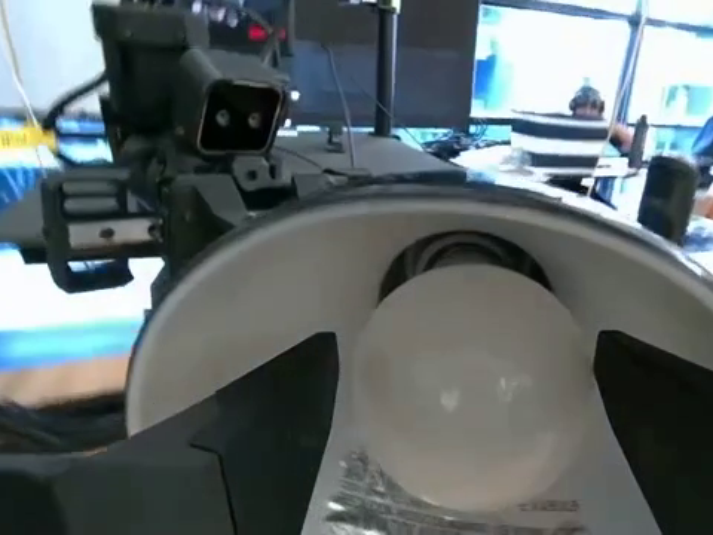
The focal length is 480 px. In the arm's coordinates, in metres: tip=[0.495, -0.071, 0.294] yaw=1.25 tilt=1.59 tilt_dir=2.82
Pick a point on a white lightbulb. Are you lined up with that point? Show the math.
White lightbulb: at (459, 388)
Where the gripper would land if it went straight down: (460, 450)
Gap right in the image ≈ -0.001 m
Gap up in the image ≈ 0.007 m
Image right, in the arm's axes = (cos(yaw), sin(yaw)) = (cos(1.25), sin(1.25)) = (0.315, 0.949)
Image up, in the arm's axes = (-sin(yaw), cos(yaw)) = (-0.949, 0.315)
Move = gap right · image right + gap up · image up = -0.001 · (0.315, 0.949) + 0.007 · (-0.949, 0.315) = (-0.007, 0.001) m
Target = tip + move = (0.495, -0.071) + (-0.007, 0.001) = (0.488, -0.070) m
Distance to move = √((-0.007)² + 0.001²) = 0.007 m
Lined up (within 0.02 m)? 0.007 < 0.02, so yes
